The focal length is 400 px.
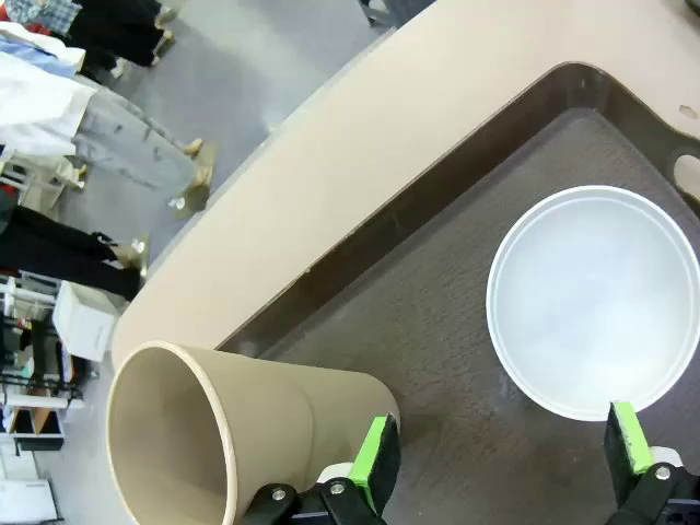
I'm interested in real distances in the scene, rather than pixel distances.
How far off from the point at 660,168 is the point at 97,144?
5.151ft

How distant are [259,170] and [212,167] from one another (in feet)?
4.79

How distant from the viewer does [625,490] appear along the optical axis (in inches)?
2.85

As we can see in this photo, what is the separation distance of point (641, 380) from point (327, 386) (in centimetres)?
15.5

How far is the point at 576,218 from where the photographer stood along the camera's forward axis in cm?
17.1

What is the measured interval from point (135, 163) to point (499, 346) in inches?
62.35

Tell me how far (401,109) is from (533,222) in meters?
0.16

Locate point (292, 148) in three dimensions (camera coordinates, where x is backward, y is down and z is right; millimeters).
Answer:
(-333, -105, -50)

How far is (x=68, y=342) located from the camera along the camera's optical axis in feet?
4.92

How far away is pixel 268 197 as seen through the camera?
33.3 cm

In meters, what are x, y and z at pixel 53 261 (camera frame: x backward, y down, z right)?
(-1.278, -0.027, -1.192)

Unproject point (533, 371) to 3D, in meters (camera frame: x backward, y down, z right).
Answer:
(-0.172, 0.049, 0.088)

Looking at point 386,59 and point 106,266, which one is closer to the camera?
point 386,59

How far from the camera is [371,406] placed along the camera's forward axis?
0.21m

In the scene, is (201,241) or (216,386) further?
(201,241)

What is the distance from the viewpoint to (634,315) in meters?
0.16

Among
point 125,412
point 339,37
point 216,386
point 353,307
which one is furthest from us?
point 339,37

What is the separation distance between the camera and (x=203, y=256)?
1.159 ft

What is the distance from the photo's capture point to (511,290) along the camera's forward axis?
7.19 inches

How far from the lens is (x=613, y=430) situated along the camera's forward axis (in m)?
0.09

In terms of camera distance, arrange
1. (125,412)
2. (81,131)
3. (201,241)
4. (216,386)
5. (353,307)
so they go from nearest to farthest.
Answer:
(216,386), (125,412), (353,307), (201,241), (81,131)

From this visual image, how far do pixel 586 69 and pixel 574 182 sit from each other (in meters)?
0.08

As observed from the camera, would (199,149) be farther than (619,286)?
Yes
